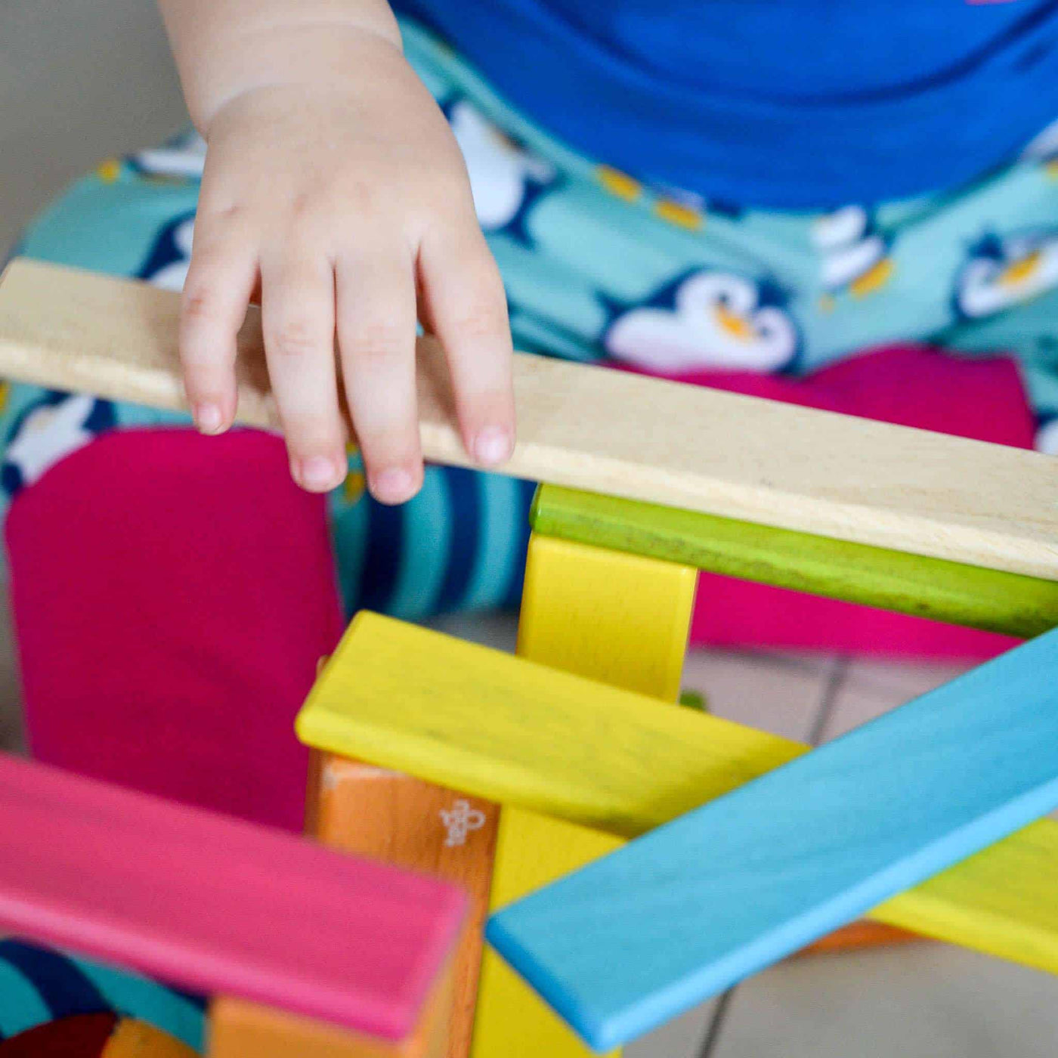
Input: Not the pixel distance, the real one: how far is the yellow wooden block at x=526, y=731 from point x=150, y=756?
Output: 7.8 inches
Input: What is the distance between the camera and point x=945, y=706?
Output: 14.6 inches
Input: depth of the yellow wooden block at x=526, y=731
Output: 14.6 inches
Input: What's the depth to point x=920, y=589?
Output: 15.7 inches
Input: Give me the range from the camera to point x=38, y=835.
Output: 12.4 inches
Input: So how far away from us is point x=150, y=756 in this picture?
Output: 21.1 inches
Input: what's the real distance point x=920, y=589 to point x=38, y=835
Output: 7.3 inches
